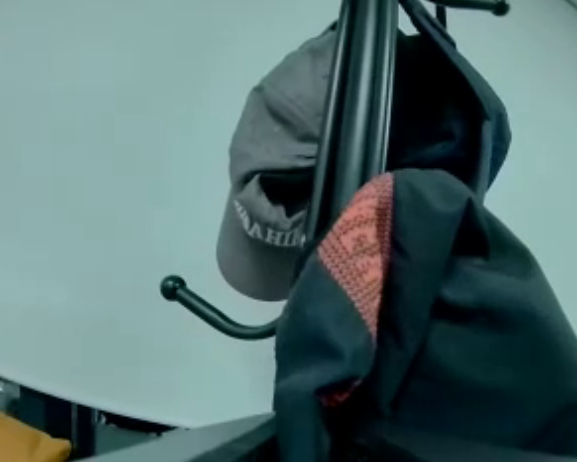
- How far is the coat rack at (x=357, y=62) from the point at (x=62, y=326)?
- 25.6 inches
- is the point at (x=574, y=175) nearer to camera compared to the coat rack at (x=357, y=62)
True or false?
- False
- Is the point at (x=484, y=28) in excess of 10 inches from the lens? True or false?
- True
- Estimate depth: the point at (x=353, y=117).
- 7.9 inches
